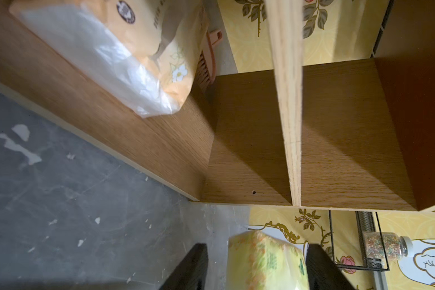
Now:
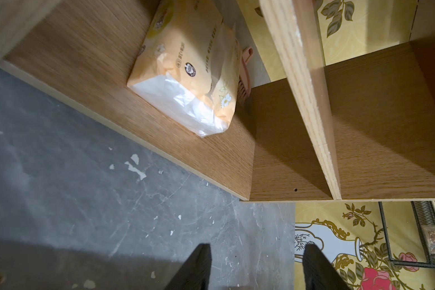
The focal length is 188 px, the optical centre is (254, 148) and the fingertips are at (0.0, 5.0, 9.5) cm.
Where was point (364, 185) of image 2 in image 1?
[324, 192]
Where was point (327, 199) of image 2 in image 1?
[286, 205]
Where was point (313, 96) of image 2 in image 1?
[299, 69]
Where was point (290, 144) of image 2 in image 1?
[253, 142]
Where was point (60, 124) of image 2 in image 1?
out of view
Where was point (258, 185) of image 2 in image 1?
[213, 184]
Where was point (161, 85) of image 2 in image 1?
[72, 22]
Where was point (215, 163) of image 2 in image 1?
[159, 153]
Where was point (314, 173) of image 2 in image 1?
[275, 176]
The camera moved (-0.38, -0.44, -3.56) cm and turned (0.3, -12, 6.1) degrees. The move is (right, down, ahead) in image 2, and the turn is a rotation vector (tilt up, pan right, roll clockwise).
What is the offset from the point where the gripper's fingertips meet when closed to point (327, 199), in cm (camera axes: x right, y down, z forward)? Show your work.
Same point in image 1: (286, 205)
Lens distortion: small
Without the rotation = (286, 205) rotated by (-0.3, 12, -6.1) degrees = (335, 204)
Shift in x = 335 − 327 = 8 px, too small to triangulate
Depth by eye ≈ 28.1 cm
Right of the camera ≈ 11.0 cm
Down from the camera ≈ 7.2 cm
From the fingertips = (right, down, depth) − fingertips = (11.0, 7.2, 28.1) − (0.0, 5.0, 9.5) = (11.0, 2.2, 18.6) cm
If I closed now, would that point be between the fingertips? no
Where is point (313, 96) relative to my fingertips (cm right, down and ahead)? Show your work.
Same point in image 1: (299, 69)
Lens distortion: small
Without the rotation = (299, 69) rotated by (-0.3, 12, -6.1) degrees = (334, 58)
Shift in y = 58 − 96 = -38 px
Pixels from centre = 58 − 148 = -90 px
Depth = (focal length × move down − pixels from centre × move ahead) / shift = (188 × (-0.44) − (-90) × (-3.56)) / (-38) = (-82.72 − 320.4) / (-38) = -403.12 / (-38) = 10.6 cm
Right of the camera ≈ 3.4 cm
Down from the camera ≈ -2.7 cm
From the fingertips = (right, down, depth) − fingertips = (3.4, -2.7, 10.6) − (0.0, 5.0, 9.5) = (3.4, -7.7, 1.1) cm
If I closed now, would that point be between the fingertips? no
